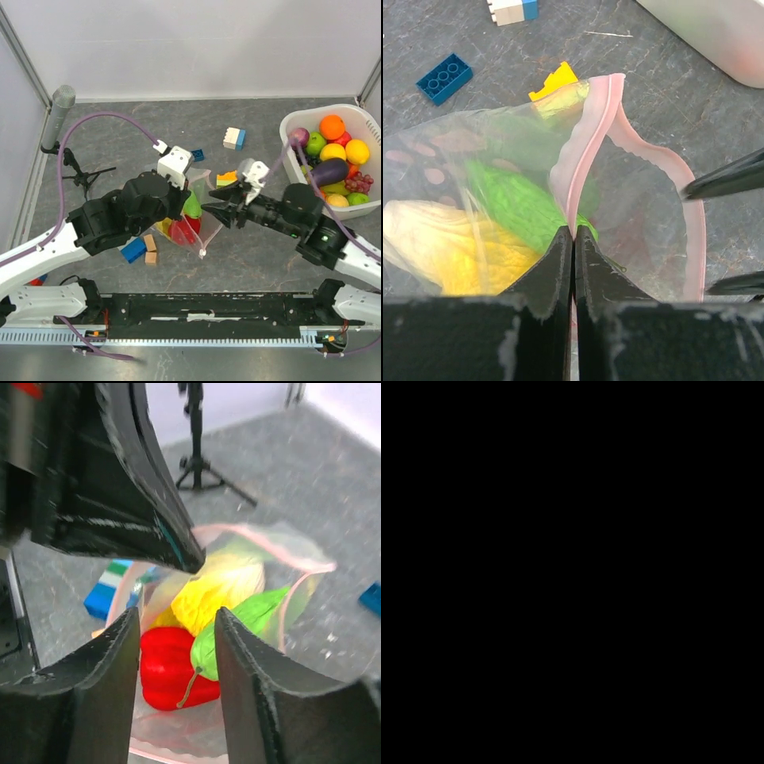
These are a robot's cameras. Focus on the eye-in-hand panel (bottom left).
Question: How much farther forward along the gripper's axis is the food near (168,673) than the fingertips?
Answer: 4cm

